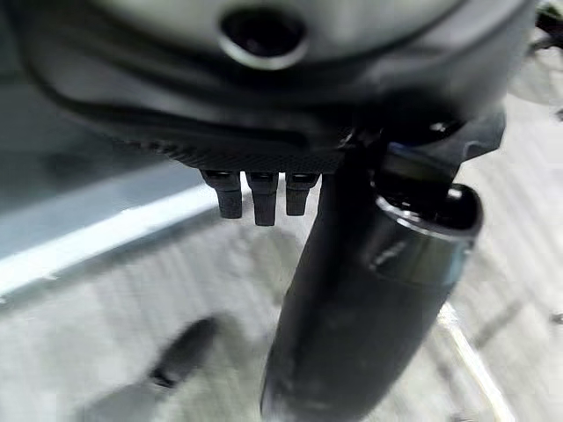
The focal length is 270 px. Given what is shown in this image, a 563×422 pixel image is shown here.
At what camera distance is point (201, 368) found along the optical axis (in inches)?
19.70

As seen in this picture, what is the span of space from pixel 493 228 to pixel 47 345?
41.42 inches

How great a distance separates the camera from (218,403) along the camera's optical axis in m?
0.491

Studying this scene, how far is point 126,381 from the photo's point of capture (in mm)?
469

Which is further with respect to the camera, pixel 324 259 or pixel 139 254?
pixel 139 254

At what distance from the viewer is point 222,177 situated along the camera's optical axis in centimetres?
10.8

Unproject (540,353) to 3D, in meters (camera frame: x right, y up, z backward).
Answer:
(0.625, -0.336, -0.672)

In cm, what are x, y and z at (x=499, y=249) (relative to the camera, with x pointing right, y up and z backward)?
(56.6, -7.7, -74.0)

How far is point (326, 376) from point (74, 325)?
1.928 ft

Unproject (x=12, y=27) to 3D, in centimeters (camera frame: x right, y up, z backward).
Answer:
(-5.4, 3.7, -4.9)

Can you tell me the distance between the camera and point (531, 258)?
75.4 cm

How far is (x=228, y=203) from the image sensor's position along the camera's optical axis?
0.477 feet

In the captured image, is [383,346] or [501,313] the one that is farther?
[501,313]

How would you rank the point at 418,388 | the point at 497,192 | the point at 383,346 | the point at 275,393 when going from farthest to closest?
the point at 497,192 → the point at 418,388 → the point at 275,393 → the point at 383,346

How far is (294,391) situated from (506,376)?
820 millimetres

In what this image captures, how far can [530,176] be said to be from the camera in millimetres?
844

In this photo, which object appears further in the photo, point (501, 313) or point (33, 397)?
point (501, 313)

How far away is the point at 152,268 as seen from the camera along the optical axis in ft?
1.746

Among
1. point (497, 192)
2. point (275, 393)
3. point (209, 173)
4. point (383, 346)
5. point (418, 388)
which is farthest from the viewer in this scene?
point (497, 192)

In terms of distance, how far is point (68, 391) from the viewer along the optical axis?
44.7cm

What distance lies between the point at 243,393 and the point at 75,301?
0.351 metres

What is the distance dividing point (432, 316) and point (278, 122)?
0.172 ft
